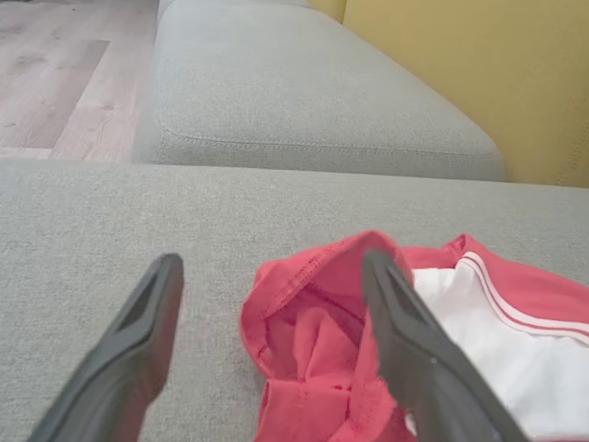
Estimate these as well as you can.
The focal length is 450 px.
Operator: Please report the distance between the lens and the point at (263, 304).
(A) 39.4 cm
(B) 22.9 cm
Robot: B
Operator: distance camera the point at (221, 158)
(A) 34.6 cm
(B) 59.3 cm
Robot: B
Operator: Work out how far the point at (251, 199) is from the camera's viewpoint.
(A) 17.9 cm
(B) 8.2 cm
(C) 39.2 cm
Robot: C
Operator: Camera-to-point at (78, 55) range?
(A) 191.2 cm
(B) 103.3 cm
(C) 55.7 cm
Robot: A
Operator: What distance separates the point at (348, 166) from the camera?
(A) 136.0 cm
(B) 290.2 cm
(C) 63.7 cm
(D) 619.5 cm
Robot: C
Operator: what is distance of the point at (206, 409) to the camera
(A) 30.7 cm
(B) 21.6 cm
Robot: B
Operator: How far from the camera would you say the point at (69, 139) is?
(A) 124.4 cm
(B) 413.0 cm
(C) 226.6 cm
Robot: A
